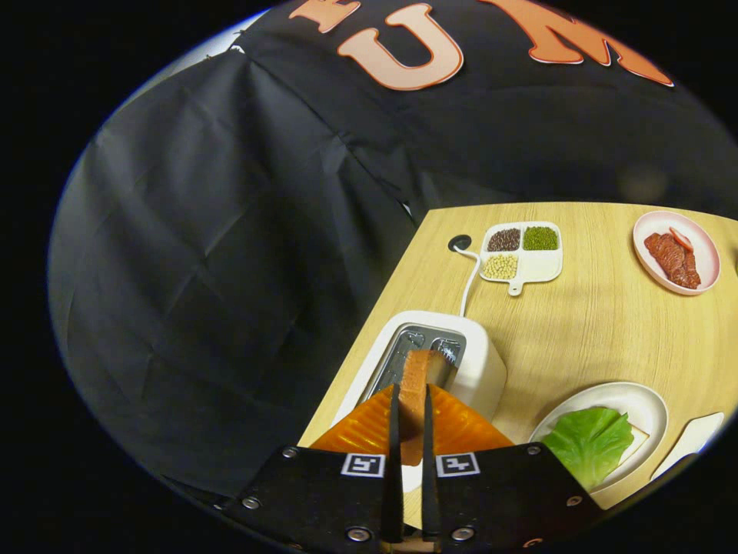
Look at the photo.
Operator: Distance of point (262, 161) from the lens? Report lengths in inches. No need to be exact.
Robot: About 27 inches.
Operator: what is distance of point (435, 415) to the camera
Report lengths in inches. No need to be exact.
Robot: About 4 inches.
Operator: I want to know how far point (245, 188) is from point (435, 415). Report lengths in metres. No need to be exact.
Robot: About 0.81 metres.
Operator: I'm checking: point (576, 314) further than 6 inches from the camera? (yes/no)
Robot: Yes.
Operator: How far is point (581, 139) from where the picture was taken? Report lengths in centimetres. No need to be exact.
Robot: About 32 centimetres.
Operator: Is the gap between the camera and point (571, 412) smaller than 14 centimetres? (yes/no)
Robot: No.
